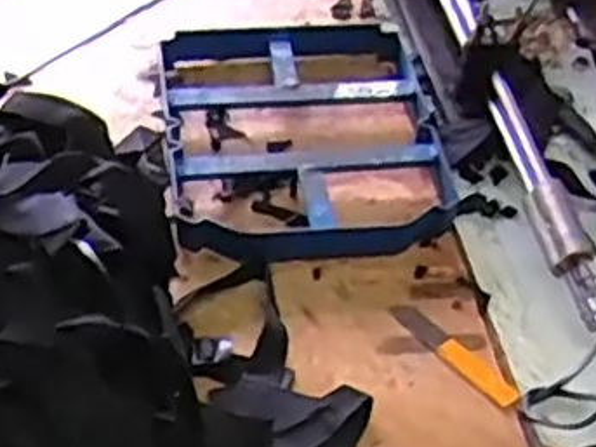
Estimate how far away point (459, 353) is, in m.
0.722
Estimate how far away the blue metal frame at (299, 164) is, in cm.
84.0
